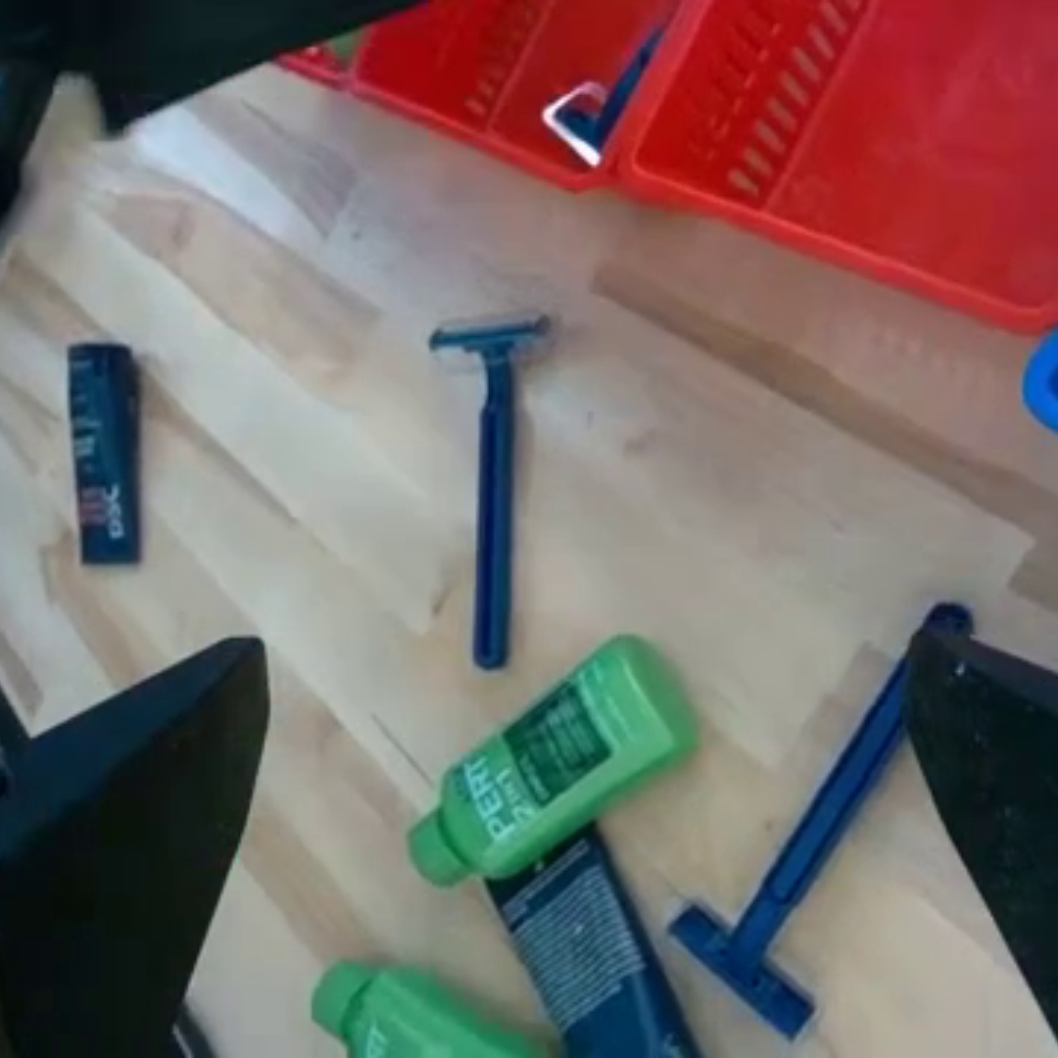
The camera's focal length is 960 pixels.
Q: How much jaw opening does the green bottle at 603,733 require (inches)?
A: Around 1.3 inches, I'd say.
